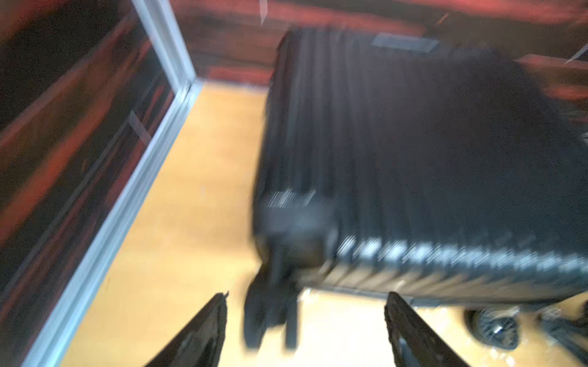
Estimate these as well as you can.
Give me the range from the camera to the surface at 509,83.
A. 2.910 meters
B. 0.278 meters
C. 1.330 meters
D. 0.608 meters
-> B
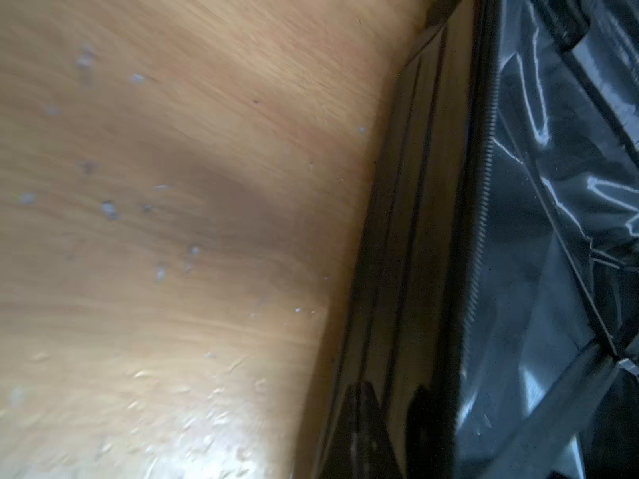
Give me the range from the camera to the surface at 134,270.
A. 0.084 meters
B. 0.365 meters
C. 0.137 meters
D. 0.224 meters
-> C
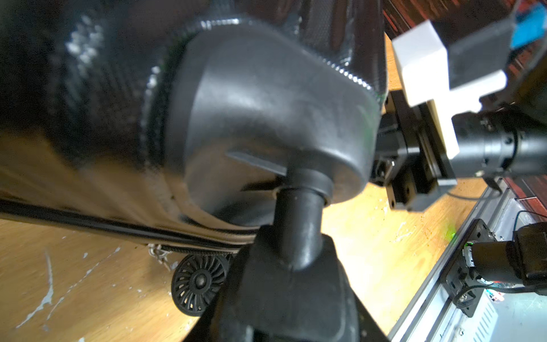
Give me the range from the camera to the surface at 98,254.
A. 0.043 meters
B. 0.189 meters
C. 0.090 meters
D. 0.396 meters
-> B
